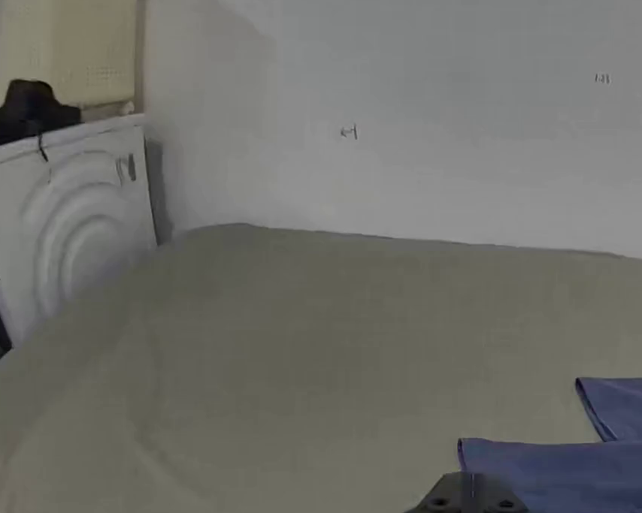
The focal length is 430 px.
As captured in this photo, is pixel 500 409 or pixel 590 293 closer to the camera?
pixel 500 409

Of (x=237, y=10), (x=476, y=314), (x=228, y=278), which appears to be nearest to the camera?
(x=476, y=314)

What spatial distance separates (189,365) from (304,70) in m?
0.835

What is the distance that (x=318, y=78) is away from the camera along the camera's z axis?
110.6cm

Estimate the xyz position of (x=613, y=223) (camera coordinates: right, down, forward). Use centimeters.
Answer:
(76.6, -10.7, 94.7)

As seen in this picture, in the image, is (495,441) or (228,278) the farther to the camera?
(228,278)

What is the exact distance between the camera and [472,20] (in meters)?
0.927

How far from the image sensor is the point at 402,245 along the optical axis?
3.381 ft

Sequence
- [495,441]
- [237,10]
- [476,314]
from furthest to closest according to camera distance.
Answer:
[237,10] → [476,314] → [495,441]

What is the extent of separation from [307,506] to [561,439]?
0.274 m

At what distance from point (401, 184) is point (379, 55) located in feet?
1.141

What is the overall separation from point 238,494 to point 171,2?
1347 mm

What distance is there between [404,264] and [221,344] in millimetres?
445

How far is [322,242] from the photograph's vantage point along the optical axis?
1.084 metres

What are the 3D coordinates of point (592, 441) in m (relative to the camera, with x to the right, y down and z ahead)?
(0.277, 0.199, 0.356)

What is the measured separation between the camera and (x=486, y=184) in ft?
3.421

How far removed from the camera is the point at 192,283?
874 millimetres

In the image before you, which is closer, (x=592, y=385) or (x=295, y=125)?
(x=592, y=385)

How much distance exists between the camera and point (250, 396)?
20.34 inches

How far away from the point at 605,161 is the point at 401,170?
0.542 metres

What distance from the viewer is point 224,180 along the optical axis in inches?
51.07

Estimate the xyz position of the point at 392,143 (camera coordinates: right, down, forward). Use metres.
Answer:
(0.174, -0.297, 1.096)

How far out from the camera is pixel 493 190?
3.413 feet
